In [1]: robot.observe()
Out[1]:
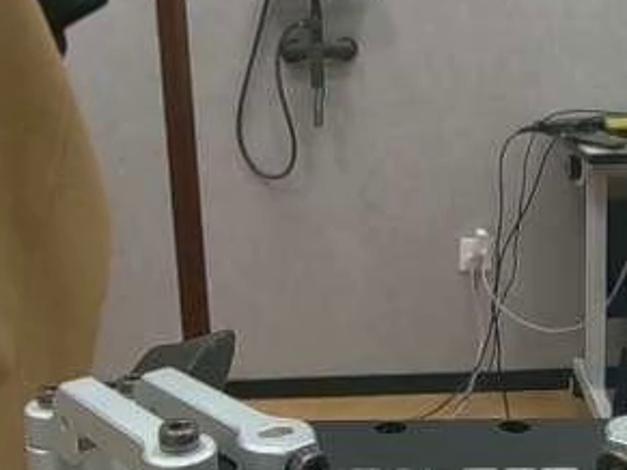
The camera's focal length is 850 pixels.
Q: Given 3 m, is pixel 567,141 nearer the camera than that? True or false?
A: True.
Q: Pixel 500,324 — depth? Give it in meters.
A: 2.26 m.
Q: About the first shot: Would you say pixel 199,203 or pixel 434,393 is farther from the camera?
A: Pixel 434,393.
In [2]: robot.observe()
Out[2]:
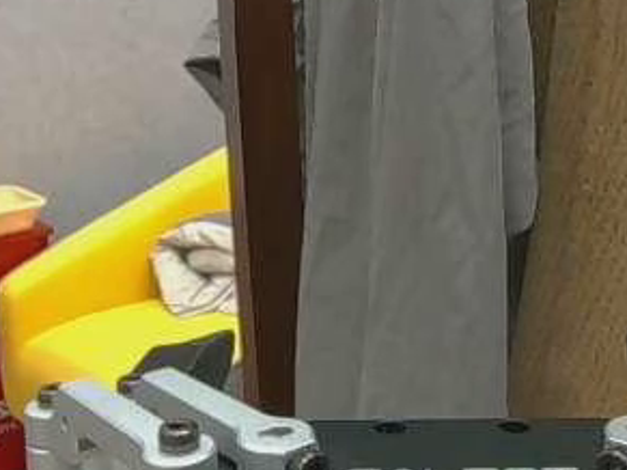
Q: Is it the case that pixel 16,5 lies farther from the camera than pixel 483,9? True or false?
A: True.
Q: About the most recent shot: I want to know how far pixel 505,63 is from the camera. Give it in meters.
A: 0.33 m.
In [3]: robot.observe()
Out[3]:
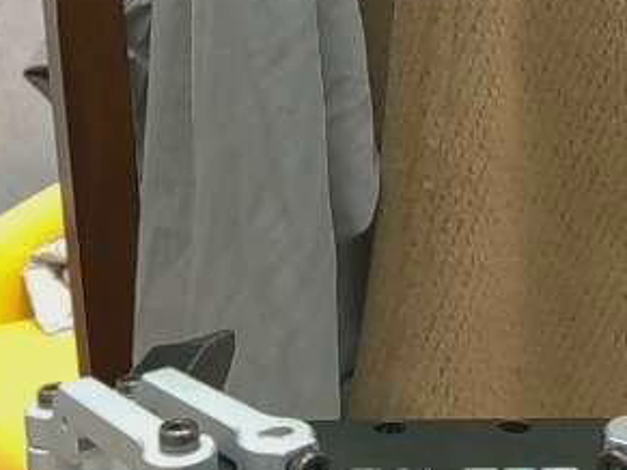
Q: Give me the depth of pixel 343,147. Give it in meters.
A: 0.32 m.
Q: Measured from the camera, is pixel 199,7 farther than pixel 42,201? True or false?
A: False.
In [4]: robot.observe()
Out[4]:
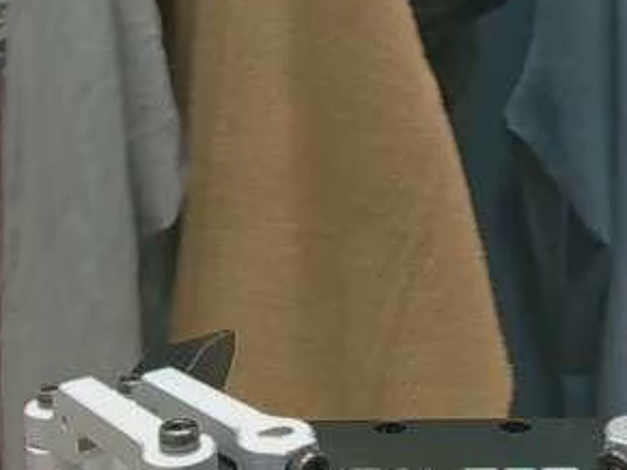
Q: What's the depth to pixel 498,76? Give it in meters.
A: 0.64 m.
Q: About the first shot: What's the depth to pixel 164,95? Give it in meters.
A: 1.40 m.
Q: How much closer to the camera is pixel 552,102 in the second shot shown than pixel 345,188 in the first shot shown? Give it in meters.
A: 1.86 m.
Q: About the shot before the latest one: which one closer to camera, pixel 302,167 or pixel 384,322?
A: Pixel 302,167.
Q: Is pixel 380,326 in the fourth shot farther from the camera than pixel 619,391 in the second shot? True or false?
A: True.
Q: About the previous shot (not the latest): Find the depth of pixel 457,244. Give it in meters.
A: 0.32 m.
